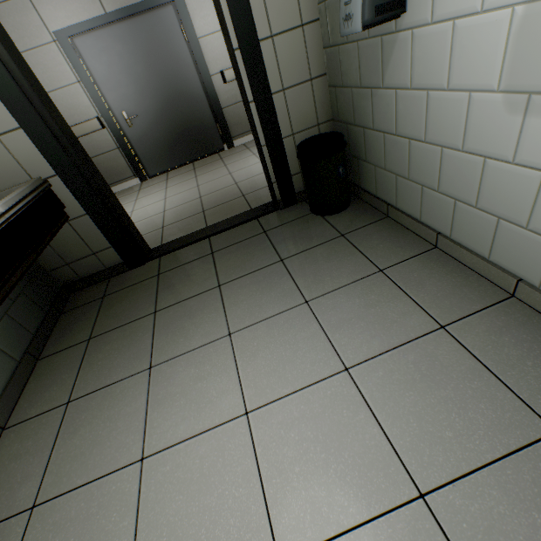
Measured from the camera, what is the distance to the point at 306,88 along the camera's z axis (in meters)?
2.24

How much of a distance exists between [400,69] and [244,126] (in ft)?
13.7

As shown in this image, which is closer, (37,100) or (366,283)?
(366,283)

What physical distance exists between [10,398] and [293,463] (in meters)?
1.78

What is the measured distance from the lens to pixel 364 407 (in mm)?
1145

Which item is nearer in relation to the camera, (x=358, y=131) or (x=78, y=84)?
(x=358, y=131)

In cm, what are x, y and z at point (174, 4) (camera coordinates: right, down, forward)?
(-139, -383, 407)

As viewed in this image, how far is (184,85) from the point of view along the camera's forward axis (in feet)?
15.1

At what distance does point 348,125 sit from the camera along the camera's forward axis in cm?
221

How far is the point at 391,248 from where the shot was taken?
73.0 inches

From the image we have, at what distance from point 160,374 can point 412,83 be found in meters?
2.07

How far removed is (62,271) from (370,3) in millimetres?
2885

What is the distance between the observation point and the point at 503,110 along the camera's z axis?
1.08 metres

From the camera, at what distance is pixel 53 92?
13.9ft

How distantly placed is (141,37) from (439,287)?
5.23 meters

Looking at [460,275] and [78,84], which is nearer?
[460,275]

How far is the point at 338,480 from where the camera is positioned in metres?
0.98

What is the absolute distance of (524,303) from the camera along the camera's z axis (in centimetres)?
129

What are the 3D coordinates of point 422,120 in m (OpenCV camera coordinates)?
(0.80, -0.79, 1.48)

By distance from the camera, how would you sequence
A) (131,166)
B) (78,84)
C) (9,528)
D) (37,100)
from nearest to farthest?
(9,528) < (37,100) < (78,84) < (131,166)

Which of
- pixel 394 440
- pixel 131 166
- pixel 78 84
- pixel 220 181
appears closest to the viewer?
pixel 394 440

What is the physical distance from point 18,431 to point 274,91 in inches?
109

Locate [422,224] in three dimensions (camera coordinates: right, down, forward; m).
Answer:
(0.98, -0.29, 1.79)
